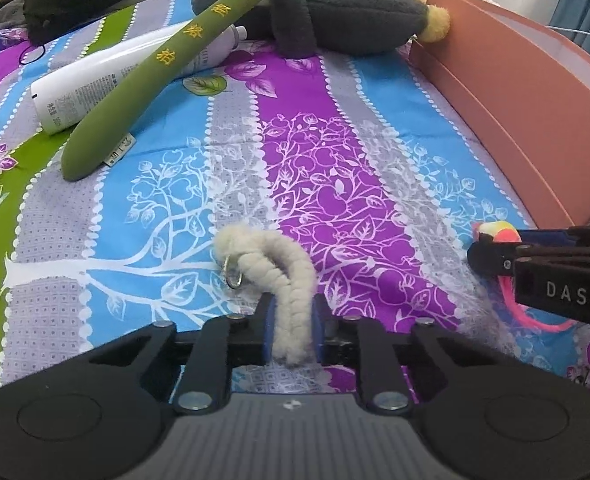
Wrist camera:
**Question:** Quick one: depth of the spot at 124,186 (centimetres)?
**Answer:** About 20.5 centimetres.

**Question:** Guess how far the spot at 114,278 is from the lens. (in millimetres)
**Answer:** Somewhere near 160 millimetres.

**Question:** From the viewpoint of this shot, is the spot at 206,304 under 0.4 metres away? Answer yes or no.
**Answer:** Yes

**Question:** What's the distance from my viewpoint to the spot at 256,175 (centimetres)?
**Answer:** Somewhere near 22.2 centimetres.

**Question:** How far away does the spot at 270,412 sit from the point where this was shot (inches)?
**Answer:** 2.3 inches from the camera.

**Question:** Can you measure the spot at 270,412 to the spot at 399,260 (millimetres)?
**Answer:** Around 147 millimetres.

